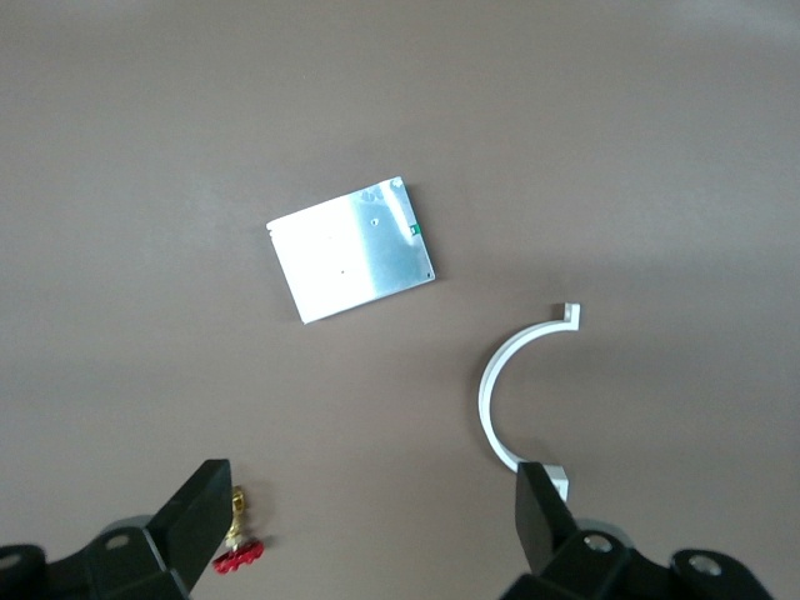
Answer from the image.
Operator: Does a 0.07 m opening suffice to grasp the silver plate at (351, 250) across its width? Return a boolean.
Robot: False
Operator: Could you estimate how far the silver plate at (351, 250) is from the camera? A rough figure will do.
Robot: 44 cm.
